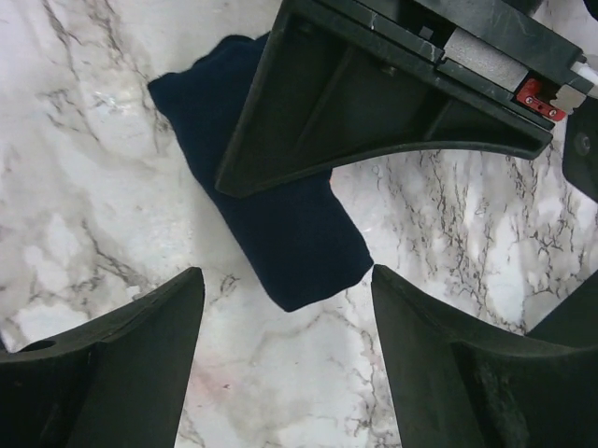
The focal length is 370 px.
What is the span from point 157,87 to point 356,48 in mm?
92

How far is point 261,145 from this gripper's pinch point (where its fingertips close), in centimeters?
5.2

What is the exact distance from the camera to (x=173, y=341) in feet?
0.357

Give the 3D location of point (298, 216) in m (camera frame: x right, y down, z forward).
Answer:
(-0.001, -0.004, 0.161)

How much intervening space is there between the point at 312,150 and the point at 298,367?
0.470ft

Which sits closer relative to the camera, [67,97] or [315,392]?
[67,97]

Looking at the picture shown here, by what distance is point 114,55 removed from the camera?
0.543ft

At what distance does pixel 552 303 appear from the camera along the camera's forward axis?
0.241 metres

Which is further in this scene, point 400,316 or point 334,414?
point 334,414

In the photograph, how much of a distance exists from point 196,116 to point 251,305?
0.108 meters

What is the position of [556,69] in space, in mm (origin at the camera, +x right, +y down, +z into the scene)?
(75, -46, 107)

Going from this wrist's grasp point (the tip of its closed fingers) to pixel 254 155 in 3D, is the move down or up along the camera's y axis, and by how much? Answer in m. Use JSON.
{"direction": "up", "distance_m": 0.047}

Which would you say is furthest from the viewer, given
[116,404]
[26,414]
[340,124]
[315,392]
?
[315,392]

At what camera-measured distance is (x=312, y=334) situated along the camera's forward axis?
221 mm

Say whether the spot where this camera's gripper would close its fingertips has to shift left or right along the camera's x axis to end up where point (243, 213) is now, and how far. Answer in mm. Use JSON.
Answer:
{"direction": "left", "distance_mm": 20}

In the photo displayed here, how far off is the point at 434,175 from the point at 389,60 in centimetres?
10.6

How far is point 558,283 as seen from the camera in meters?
0.237

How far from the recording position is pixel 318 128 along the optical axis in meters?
0.136

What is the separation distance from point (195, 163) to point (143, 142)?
37mm

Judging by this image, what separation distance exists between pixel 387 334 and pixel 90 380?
0.280 ft

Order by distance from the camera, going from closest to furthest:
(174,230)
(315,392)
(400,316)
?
1. (400,316)
2. (174,230)
3. (315,392)

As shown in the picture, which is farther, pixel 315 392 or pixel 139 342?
pixel 315 392

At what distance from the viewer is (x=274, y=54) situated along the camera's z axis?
0.117 meters

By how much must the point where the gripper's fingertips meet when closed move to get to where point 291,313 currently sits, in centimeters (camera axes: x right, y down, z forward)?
(0.0, 3.1, 6.6)

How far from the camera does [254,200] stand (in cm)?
15.9

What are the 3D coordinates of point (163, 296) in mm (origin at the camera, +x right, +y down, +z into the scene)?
(-41, 21, 108)

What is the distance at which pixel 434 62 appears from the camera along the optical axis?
0.111 metres
